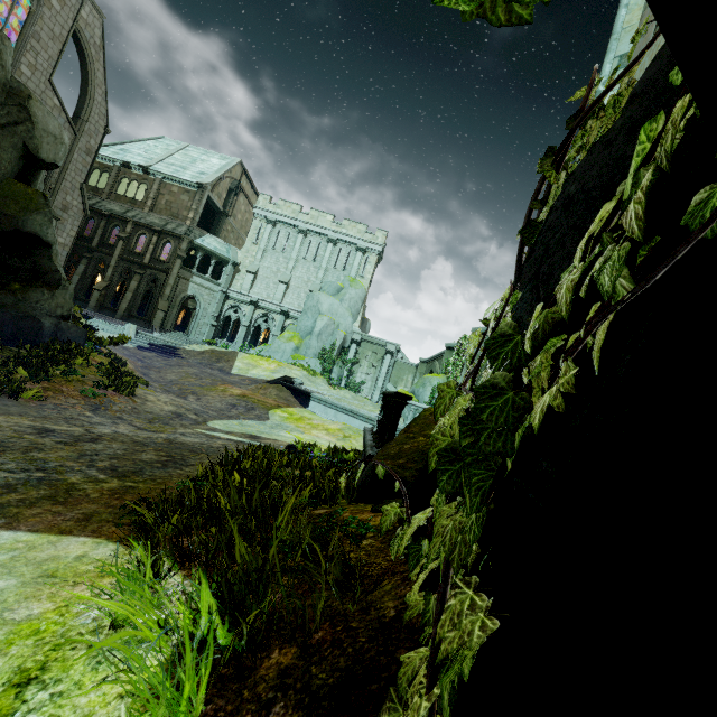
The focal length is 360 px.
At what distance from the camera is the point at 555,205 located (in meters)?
2.40

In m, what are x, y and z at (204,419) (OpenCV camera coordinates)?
(-4.44, 1.76, 10.33)

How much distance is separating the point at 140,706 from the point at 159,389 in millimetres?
14881

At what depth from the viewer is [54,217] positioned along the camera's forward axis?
82.1 ft

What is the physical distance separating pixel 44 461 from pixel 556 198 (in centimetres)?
595

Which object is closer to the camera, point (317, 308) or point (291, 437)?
point (291, 437)

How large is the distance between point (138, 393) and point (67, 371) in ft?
5.71

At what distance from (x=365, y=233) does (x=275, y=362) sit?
55.4 feet

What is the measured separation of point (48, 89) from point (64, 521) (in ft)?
107

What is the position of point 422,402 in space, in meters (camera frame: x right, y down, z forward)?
(3.39, 2.33, 18.88)

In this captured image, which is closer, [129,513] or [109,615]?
[109,615]

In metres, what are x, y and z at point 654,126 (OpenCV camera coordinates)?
(0.94, -0.74, 1.14)

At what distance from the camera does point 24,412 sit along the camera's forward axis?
6.48 m

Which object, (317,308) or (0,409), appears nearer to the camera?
(0,409)

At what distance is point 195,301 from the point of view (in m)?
34.4

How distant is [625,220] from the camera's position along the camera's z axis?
4.04 ft

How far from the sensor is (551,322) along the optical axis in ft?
4.77

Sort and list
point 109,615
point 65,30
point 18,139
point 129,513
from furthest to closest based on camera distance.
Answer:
point 65,30, point 18,139, point 129,513, point 109,615

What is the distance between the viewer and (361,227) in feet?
121

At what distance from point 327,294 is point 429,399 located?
19611 millimetres

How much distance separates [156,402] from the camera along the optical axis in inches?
404

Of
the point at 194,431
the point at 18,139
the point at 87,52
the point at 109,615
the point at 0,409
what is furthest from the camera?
the point at 87,52

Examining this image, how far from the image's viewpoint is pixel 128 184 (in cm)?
3466
